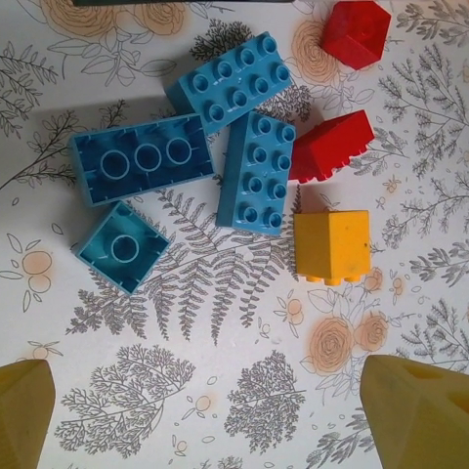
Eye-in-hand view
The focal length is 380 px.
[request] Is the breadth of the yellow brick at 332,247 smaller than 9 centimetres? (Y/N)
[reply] Y
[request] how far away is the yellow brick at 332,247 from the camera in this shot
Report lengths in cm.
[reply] 21.5
